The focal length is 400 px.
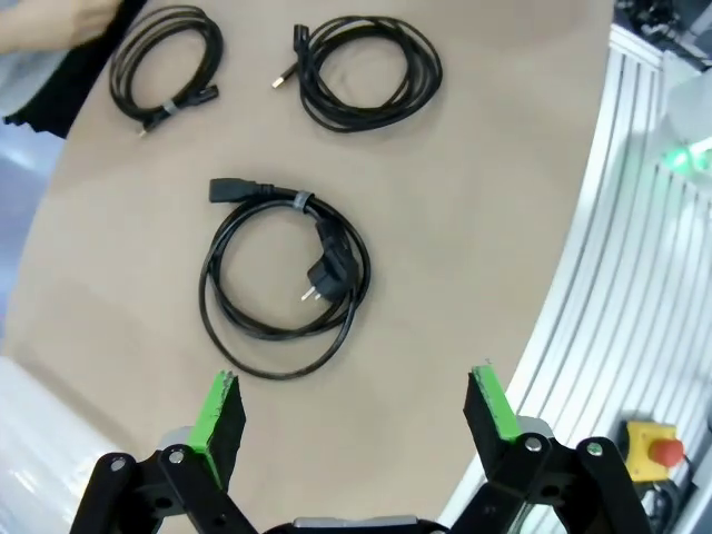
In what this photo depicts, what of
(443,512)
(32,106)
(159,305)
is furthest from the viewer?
(32,106)

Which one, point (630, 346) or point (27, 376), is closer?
point (27, 376)

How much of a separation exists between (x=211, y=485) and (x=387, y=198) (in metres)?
0.310

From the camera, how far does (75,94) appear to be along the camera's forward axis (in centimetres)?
47.7

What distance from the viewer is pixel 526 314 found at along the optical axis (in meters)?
0.339

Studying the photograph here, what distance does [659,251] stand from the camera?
0.462 metres

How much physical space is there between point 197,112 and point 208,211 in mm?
117

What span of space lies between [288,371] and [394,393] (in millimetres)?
98

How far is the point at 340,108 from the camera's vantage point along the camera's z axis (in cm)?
36.4

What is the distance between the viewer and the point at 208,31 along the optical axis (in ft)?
1.264

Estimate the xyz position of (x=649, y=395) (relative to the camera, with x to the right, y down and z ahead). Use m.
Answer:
(0.416, 0.173, 0.447)

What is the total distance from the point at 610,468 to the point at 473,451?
28.2 centimetres

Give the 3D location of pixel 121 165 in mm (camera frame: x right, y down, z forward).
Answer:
(-270, -125, 399)

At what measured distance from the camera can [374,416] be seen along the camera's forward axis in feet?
1.137

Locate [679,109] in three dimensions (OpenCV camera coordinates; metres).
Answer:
(0.489, -0.249, 0.430)

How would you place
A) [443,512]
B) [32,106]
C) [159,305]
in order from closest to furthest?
[443,512]
[159,305]
[32,106]

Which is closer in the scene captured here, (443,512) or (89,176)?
(443,512)

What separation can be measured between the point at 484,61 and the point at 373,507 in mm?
458

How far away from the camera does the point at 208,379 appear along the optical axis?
36.6 centimetres

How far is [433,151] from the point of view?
14.19 inches

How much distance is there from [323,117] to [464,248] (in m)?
0.186

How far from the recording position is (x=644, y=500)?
42.7 cm

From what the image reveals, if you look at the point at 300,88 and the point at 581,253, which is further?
the point at 581,253
